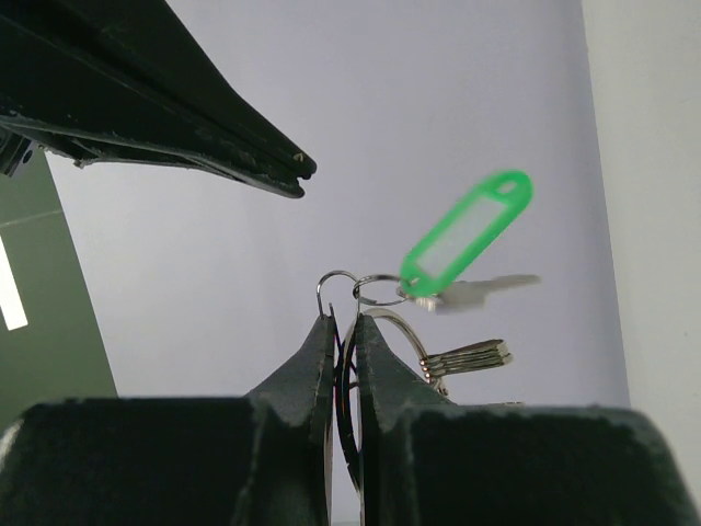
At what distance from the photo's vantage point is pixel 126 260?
80.9 cm

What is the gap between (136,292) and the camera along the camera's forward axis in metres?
0.819

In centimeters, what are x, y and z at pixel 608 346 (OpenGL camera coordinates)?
(41.0, -12.7, -67.8)

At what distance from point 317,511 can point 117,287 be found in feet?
2.896

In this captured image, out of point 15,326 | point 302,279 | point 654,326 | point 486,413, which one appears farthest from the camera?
point 15,326

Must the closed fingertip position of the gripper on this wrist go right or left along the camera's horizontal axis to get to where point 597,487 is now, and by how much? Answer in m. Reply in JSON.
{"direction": "right", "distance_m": 0.017}

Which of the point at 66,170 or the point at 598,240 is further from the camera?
the point at 66,170

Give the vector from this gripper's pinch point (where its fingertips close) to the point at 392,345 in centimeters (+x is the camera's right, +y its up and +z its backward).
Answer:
(7.2, -11.7, -59.2)

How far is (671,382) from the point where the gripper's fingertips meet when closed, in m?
0.540

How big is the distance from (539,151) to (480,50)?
0.173 meters

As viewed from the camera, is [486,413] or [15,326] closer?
[486,413]

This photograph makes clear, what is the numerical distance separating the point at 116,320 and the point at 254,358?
11.62 inches

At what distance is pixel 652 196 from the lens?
0.475 m

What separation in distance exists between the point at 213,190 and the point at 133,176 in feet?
0.520

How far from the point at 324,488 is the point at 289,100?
0.708 meters

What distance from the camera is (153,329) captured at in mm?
830

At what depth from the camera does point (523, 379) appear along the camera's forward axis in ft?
2.355

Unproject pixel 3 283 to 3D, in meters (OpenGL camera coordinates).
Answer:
(-0.749, -0.034, -0.915)

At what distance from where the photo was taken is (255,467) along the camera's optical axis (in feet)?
0.102

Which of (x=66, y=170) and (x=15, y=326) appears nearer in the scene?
(x=66, y=170)

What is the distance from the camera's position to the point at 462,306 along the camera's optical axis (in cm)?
71.0

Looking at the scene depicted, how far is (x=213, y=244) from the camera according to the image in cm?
76.9

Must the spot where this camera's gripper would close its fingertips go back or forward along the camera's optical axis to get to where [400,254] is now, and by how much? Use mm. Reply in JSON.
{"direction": "forward", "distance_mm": 561}

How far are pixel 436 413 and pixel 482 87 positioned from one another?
69.2 cm

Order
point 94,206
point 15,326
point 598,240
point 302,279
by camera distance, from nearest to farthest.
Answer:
point 598,240
point 302,279
point 94,206
point 15,326

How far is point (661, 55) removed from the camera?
0.410 metres

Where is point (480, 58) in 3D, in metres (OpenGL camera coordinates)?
(0.191, 0.308, -0.630)
